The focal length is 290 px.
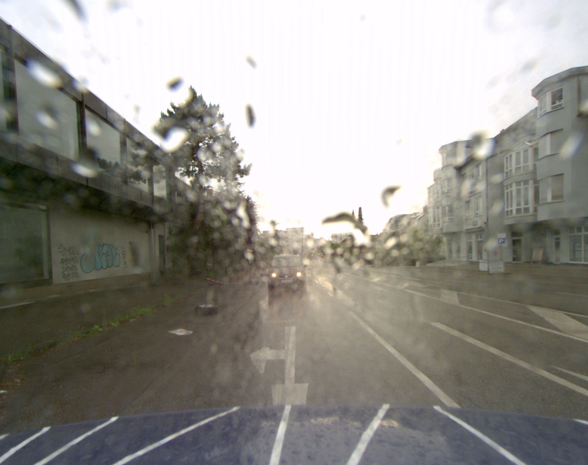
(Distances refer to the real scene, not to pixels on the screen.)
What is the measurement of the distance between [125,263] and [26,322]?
26.2ft

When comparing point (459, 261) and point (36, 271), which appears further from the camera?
point (459, 261)

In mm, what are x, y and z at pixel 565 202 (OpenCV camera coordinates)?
(16896, -1783, 18501)

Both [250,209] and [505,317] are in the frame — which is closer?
[505,317]

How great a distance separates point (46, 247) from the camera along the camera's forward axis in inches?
381

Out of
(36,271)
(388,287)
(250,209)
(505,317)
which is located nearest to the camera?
(505,317)

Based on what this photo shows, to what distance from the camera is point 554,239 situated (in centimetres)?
2135

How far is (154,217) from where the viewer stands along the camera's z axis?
15.6m

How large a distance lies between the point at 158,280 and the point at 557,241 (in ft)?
90.2

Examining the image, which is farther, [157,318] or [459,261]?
[459,261]

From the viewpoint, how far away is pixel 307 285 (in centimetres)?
1609

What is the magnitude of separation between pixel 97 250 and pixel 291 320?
9.77m

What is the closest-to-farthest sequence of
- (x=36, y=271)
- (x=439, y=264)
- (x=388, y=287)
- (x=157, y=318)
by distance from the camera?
1. (x=157, y=318)
2. (x=36, y=271)
3. (x=388, y=287)
4. (x=439, y=264)

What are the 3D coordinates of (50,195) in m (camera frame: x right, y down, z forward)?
(-7.46, -1.12, 8.91)

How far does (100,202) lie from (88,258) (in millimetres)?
2527

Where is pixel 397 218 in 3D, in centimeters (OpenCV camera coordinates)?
(2667, -329, 7574)

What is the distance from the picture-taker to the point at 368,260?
54697mm

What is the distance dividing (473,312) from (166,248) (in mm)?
17170

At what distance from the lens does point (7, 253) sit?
10.0m

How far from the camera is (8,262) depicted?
10.0 meters

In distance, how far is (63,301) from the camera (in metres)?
9.66

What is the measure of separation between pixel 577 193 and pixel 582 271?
15.9 ft

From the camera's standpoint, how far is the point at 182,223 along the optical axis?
21345 millimetres
